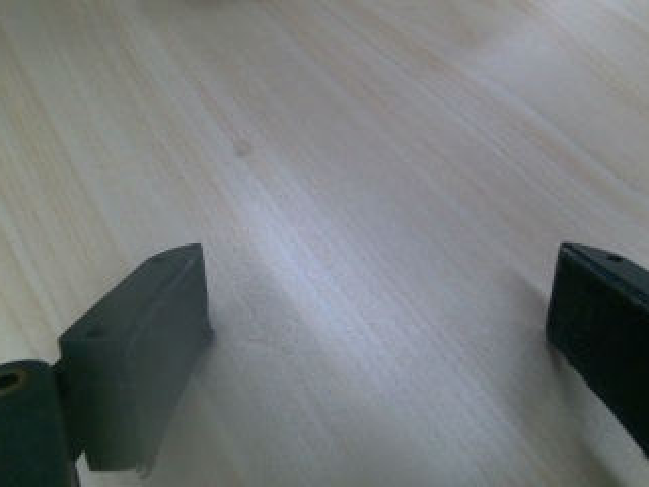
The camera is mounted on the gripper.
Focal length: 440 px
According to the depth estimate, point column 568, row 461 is three inches from the camera.
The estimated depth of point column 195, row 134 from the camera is five inches.
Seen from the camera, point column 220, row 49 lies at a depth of six inches.
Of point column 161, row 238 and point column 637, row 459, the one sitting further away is point column 161, row 238.
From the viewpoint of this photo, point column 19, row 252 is five inches away.
